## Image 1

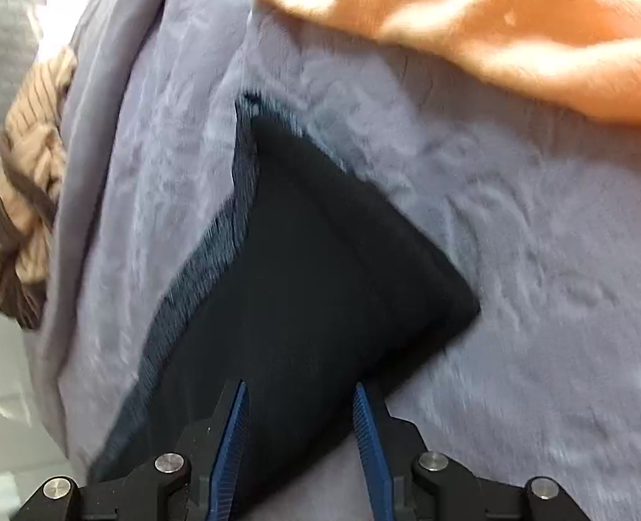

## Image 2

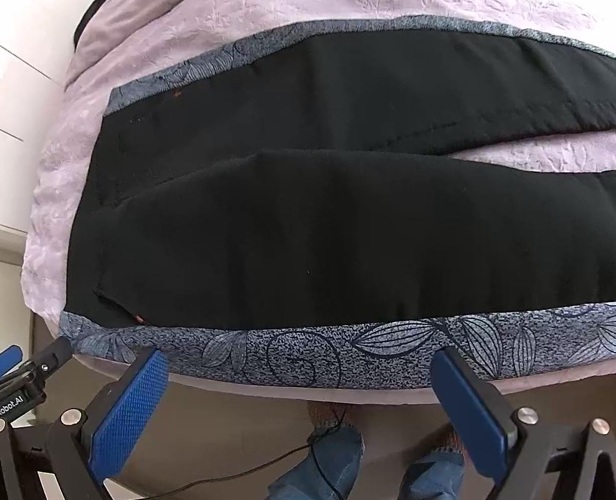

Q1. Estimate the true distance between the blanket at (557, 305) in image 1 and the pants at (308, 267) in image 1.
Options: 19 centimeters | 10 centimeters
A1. 10 centimeters

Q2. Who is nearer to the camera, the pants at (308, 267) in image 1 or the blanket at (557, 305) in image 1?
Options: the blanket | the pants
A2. the blanket

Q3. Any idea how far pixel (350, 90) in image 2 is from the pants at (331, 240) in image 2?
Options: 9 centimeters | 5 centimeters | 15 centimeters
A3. 15 centimeters

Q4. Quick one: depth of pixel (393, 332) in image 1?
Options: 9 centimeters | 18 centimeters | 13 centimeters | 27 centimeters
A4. 13 centimeters

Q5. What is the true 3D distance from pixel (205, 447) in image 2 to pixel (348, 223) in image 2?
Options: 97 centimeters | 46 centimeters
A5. 97 centimeters

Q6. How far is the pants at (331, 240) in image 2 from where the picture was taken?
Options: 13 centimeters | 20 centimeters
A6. 20 centimeters

